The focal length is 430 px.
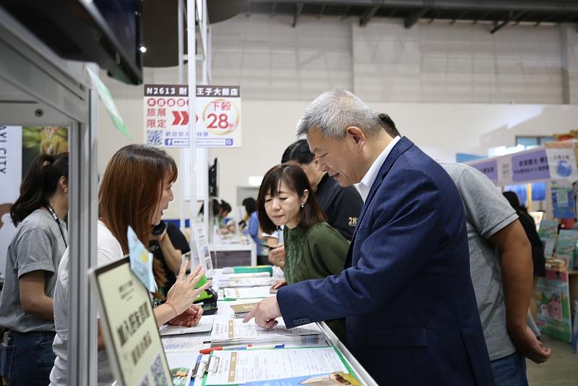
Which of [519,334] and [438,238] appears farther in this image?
[519,334]

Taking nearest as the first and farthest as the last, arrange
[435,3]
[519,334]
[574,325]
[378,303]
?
[378,303]
[519,334]
[574,325]
[435,3]

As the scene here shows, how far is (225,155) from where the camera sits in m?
10.8

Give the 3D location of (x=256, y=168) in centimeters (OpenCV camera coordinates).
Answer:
(-80, -62, 1086)

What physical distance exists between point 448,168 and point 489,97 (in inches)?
464

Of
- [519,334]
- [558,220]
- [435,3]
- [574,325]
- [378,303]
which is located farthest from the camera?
[435,3]

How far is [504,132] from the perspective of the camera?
36.2 ft

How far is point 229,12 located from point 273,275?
360 centimetres

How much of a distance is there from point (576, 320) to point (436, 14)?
9413 mm

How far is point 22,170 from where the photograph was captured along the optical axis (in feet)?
12.7

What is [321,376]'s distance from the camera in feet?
3.31

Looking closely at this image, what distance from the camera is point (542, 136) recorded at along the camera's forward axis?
1112 centimetres

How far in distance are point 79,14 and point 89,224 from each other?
1.39 ft

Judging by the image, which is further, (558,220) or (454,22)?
(454,22)

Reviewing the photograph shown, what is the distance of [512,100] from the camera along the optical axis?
39.7ft

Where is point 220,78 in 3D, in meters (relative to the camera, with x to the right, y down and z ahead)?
(-1.80, -3.01, 11.44)

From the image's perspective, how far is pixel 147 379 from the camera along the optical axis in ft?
2.12

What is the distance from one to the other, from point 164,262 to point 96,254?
2332 millimetres

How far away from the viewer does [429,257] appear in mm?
1229

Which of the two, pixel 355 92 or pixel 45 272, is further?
pixel 355 92

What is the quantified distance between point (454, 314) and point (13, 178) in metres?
3.44

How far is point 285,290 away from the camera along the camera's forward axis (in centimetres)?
128

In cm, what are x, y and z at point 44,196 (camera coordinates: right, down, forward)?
(-113, 2, 201)
